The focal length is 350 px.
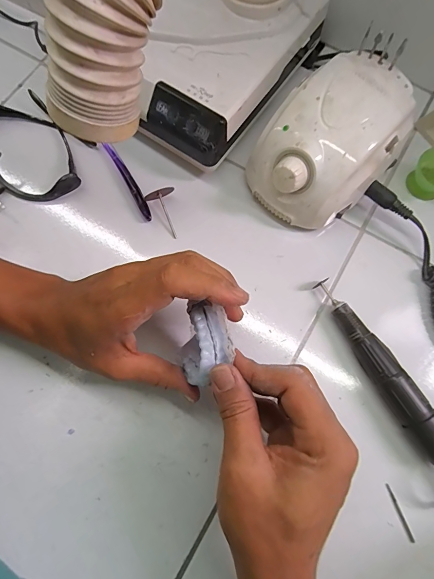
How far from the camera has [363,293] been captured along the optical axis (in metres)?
0.328

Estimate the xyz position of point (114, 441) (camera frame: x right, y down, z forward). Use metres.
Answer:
(-0.087, 0.128, 0.292)

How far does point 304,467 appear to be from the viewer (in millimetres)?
194

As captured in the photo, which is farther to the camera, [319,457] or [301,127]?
[301,127]

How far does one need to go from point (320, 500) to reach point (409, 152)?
350 mm

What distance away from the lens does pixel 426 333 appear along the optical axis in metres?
0.312

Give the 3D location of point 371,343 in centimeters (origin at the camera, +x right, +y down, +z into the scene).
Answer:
(13.0, 4.5, 29.4)

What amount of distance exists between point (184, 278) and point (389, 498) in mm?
248

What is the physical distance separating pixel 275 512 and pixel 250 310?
0.167 metres

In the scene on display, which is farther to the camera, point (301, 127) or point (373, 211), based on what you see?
point (373, 211)

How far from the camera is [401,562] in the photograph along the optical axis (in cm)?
27.6

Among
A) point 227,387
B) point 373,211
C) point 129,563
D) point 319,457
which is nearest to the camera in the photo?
point 319,457

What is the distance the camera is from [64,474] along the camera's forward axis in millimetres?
285

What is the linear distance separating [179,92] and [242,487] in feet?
1.011

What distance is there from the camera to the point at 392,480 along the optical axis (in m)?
0.286

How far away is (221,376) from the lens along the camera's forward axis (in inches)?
8.97

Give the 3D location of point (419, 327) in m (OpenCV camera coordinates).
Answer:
(0.183, 0.035, 0.314)

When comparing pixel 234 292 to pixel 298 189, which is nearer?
pixel 234 292

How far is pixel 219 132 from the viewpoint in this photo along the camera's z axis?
304 mm

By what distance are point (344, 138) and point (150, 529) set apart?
1.150 ft

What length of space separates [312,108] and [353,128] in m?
0.037

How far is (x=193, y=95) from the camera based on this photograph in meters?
0.302

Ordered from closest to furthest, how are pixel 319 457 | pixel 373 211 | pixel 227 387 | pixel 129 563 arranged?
pixel 319 457
pixel 227 387
pixel 129 563
pixel 373 211
